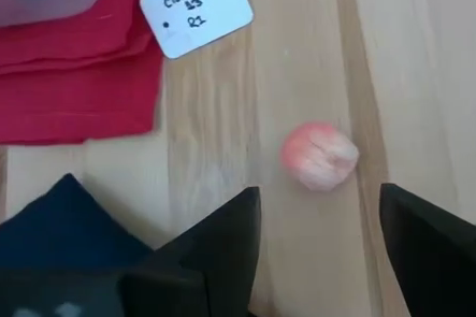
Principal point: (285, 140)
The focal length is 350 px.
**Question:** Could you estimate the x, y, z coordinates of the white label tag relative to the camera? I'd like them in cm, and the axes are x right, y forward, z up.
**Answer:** -4.5, 17.6, 6.8

